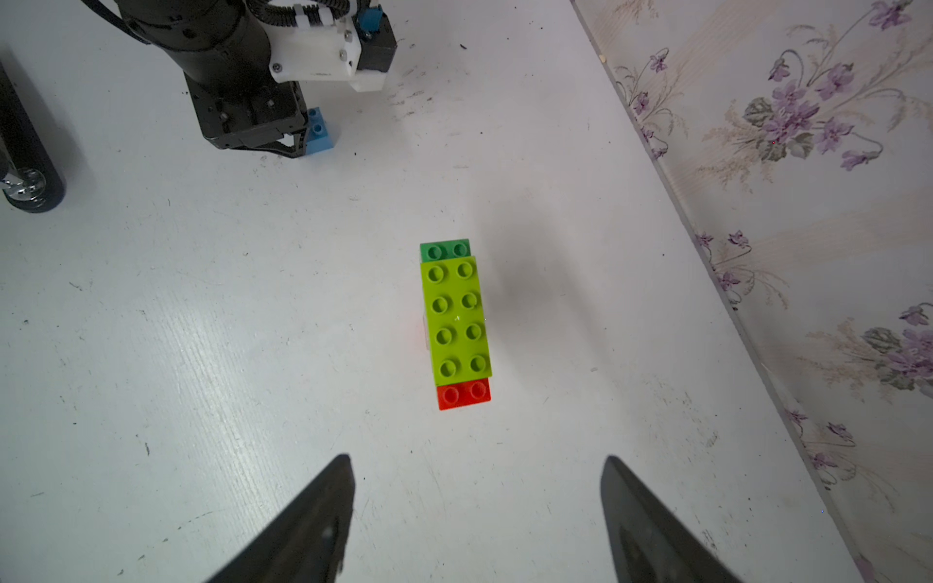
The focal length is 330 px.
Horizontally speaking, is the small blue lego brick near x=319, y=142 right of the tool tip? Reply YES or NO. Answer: NO
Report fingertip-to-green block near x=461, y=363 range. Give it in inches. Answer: 3.3 inches
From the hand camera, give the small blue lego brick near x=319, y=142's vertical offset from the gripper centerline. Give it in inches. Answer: Up: 2.6 inches
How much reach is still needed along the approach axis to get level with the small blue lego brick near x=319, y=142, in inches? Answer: 11.3 inches
